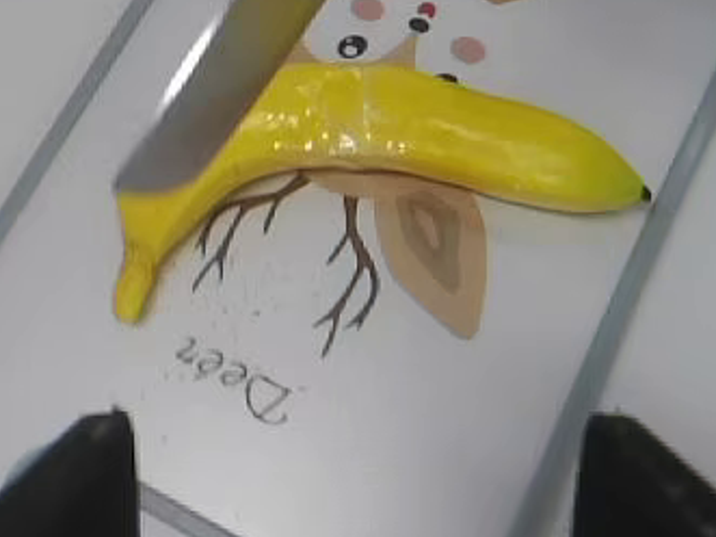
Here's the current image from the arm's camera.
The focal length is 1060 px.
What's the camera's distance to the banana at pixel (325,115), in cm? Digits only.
36.1
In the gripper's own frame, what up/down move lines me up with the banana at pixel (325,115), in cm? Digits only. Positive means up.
-2.3
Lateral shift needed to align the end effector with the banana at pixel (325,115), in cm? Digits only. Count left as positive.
+0.7
